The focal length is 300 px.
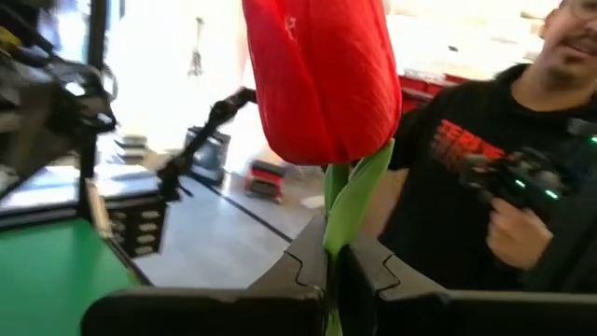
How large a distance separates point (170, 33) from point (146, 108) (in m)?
0.853

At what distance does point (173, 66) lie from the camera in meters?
3.345

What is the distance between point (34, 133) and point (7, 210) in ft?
2.262

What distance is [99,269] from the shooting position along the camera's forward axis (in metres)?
0.647

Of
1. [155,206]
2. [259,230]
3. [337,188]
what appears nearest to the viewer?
[337,188]

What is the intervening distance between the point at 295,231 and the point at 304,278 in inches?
112.11

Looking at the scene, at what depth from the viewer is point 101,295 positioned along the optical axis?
0.588 meters

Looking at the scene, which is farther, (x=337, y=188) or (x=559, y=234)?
(x=559, y=234)

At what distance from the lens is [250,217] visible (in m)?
2.886

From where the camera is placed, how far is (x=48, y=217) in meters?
0.739

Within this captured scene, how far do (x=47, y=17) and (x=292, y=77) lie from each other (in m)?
0.314

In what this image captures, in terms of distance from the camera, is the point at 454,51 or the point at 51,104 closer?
the point at 51,104

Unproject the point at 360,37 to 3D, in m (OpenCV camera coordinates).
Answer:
(0.014, -0.031, 0.071)

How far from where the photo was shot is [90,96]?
0.844ft

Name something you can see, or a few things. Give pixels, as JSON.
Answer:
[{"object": "black shirt", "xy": [437, 215]}]

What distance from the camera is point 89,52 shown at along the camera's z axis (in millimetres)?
649

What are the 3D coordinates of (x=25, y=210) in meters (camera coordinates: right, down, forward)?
(-0.672, 0.095, 0.729)

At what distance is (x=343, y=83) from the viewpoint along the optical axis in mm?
73
